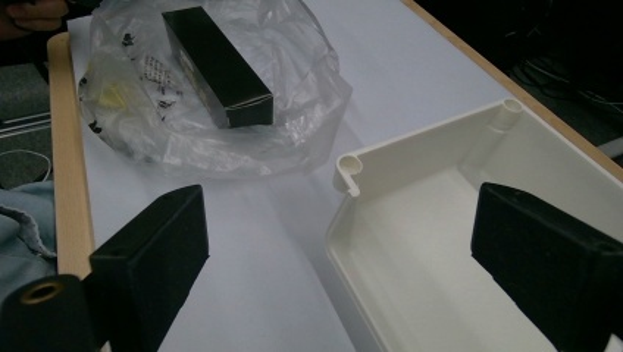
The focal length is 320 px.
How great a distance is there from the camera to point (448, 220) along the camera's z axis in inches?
11.85

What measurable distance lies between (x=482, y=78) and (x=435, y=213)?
0.833ft

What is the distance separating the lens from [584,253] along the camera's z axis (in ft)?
0.201

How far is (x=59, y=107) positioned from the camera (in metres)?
0.370

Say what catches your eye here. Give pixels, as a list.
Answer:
- bag (294,110)

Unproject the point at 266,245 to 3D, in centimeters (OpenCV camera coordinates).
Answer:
(-3.8, 6.0, 27.3)

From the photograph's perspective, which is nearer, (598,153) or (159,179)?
(159,179)

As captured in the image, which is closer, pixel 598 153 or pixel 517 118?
pixel 517 118

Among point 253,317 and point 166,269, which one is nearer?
point 166,269

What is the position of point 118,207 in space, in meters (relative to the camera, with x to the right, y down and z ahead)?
(-0.170, 0.028, 0.280)

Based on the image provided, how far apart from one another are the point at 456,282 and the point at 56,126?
17.32 inches

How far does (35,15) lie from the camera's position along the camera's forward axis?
1.108ft

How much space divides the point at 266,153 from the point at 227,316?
0.128 meters

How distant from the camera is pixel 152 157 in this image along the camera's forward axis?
0.266 meters

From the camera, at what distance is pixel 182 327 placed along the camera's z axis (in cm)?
22.9

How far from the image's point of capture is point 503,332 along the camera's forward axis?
9.73 inches

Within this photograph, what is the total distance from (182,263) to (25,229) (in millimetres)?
315

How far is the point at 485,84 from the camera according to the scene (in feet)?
1.439
